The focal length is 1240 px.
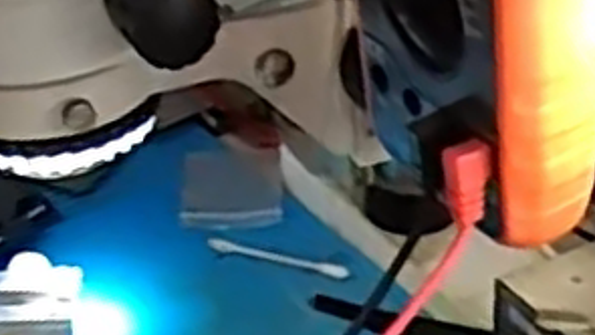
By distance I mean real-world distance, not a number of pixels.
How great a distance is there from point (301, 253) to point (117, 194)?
11.3 cm

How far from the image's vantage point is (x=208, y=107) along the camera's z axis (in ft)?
2.306

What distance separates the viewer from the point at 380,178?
1.860 feet

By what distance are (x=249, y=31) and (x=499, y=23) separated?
0.165m

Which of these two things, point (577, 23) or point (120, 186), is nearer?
point (577, 23)

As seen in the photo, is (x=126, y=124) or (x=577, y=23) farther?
(x=126, y=124)

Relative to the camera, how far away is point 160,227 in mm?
631

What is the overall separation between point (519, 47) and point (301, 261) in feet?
0.892

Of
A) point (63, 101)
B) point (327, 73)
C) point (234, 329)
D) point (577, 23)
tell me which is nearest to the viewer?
point (577, 23)

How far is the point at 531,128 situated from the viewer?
354 millimetres

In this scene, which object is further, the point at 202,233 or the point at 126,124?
the point at 202,233

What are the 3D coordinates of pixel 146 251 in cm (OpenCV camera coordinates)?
(-7.5, 4.2, 61.4)

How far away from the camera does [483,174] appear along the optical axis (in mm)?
368

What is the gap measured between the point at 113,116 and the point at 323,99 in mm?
93

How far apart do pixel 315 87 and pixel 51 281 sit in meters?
0.145

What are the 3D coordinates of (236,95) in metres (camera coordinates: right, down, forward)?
(-0.034, -0.041, 0.705)

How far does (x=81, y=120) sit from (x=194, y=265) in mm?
167

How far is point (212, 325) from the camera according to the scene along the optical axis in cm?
56.3

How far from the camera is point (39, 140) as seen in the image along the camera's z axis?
1.493 feet

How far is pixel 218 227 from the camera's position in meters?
0.626

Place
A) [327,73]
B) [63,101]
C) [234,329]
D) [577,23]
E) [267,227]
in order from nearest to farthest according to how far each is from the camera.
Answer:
[577,23] < [63,101] < [327,73] < [234,329] < [267,227]

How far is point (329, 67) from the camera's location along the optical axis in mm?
502

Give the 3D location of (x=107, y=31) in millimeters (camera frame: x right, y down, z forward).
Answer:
(-67, -48, 432)
